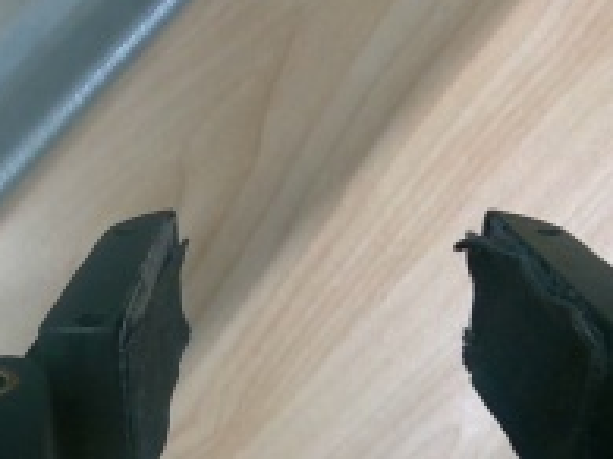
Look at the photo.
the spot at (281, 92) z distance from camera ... 241mm.
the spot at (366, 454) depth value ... 223mm.
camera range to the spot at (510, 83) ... 246mm.
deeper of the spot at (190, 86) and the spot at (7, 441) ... The spot at (190, 86).
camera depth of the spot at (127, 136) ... 236mm.
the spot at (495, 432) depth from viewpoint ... 226mm.
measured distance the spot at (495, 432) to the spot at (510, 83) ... 121mm.
